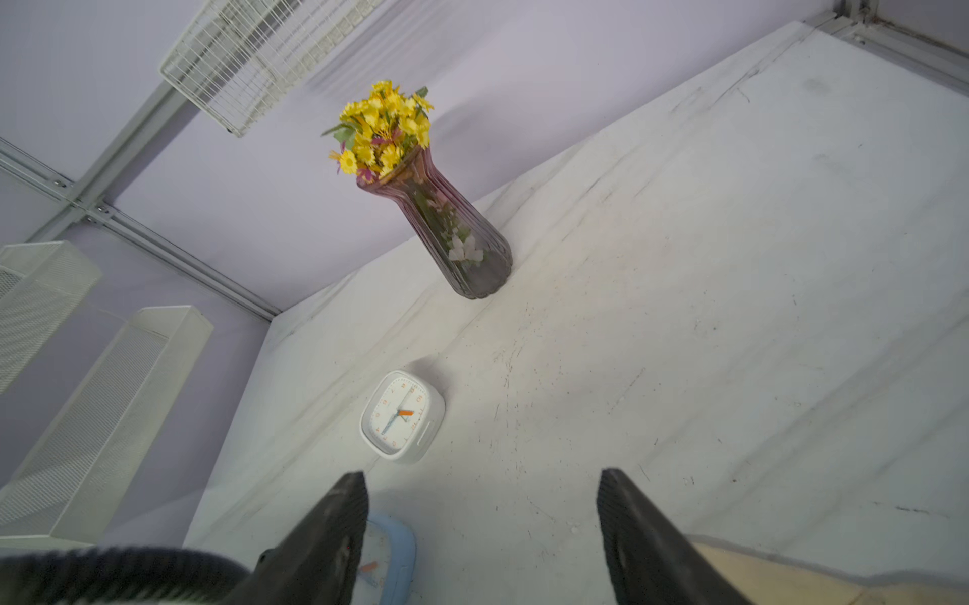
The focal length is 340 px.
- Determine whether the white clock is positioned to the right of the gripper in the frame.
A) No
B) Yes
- A
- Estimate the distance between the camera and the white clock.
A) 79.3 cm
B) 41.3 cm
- B
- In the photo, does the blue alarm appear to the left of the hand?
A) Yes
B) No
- A
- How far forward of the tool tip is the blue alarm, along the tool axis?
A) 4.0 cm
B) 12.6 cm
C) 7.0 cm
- B
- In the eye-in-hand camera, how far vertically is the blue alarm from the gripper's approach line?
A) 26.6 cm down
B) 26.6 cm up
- A
